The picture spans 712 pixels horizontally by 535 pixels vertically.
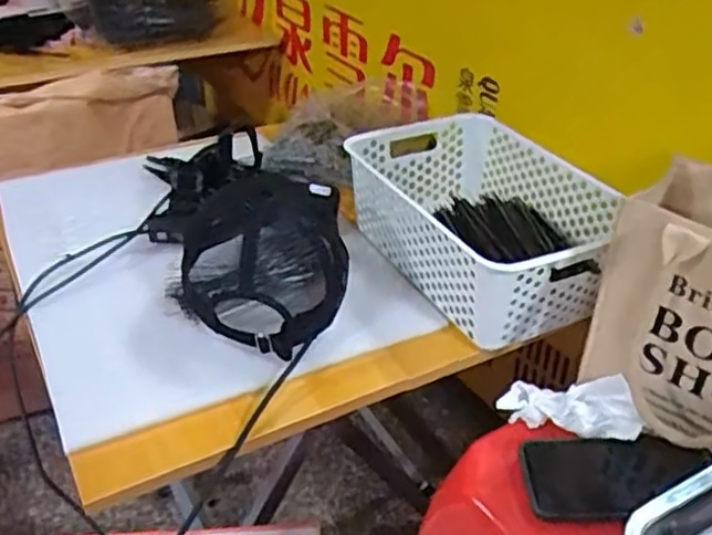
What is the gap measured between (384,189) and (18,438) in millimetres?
828

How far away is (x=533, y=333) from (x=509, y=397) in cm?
8.0

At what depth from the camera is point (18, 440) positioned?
4.143 ft

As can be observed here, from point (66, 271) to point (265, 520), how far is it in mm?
397

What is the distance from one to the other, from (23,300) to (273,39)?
0.80 m

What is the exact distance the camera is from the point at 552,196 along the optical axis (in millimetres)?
855

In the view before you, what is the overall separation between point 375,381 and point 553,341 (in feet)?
1.89

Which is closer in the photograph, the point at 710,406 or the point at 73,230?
the point at 710,406

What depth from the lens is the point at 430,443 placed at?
1343 mm

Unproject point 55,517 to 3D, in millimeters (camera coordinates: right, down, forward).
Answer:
(-460, 384, 1147)

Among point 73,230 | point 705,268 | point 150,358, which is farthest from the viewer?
point 73,230

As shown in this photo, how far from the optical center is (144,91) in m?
1.22

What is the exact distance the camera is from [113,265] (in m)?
0.83

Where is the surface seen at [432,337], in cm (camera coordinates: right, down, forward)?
(7.6, 7.0, 74.1)

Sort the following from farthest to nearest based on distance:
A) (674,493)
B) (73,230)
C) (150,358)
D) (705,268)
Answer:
(73,230) > (150,358) > (705,268) > (674,493)

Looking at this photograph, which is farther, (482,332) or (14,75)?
(14,75)

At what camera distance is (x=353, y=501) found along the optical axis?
118.4 cm

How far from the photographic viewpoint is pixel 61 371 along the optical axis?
70.2 centimetres

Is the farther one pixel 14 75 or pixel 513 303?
pixel 14 75

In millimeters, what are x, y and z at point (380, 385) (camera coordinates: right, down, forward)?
(23, 110, 697)

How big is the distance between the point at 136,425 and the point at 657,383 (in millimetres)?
458

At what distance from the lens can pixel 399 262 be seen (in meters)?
0.83

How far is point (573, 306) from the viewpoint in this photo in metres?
0.74
